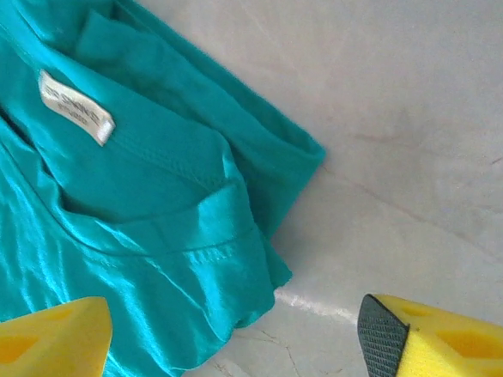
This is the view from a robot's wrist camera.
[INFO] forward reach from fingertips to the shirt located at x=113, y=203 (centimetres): 6.0
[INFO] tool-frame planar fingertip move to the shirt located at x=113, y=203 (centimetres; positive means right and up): (-5.2, 0.2)
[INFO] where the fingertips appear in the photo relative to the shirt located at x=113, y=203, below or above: below
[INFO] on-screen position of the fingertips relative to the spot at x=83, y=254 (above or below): below
